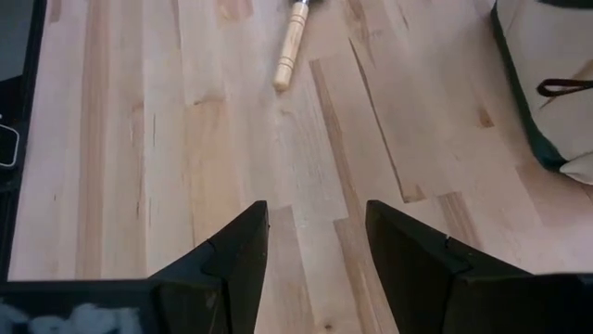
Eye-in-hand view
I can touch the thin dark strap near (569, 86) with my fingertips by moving 16.0 cm right, 3.6 cm up and 9.6 cm forward.
